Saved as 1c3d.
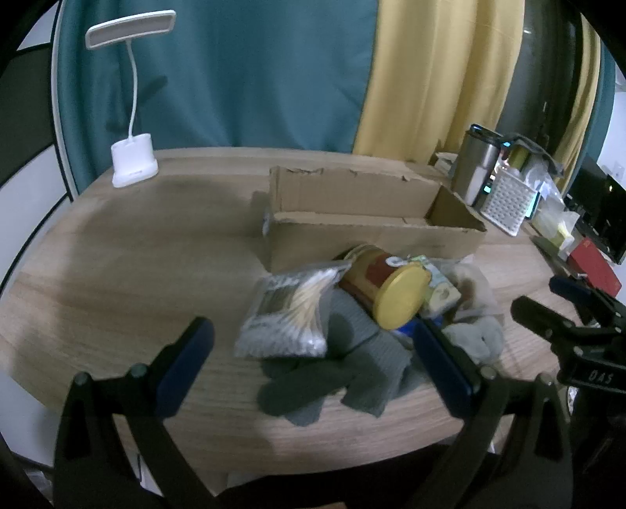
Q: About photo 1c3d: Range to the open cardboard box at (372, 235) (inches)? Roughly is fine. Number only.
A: 8
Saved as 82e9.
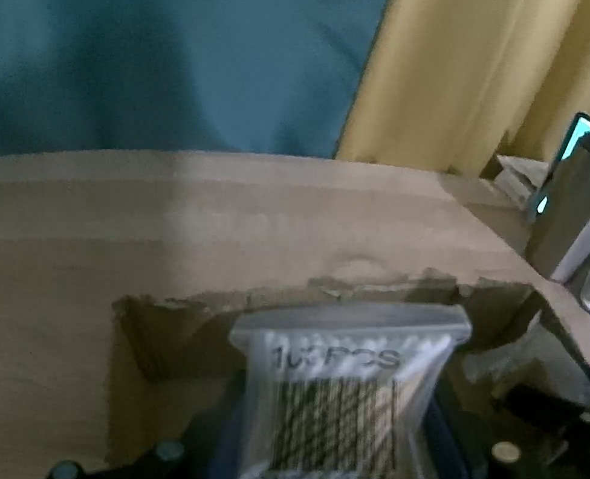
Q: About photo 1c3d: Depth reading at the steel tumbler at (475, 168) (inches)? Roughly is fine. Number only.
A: 15
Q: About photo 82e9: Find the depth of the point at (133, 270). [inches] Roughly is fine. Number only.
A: 10
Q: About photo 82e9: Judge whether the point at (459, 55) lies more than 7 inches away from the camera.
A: yes
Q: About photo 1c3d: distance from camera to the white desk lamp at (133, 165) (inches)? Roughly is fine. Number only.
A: 14
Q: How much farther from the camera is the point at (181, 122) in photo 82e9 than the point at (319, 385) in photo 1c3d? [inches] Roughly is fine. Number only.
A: 10
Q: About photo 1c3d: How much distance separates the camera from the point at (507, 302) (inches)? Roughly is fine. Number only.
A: 10
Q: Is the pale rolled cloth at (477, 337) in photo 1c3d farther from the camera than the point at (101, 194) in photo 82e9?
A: no
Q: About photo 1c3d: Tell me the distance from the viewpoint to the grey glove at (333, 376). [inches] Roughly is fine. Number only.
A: 6
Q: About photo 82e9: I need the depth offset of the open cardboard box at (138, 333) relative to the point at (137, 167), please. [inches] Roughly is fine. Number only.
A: -8
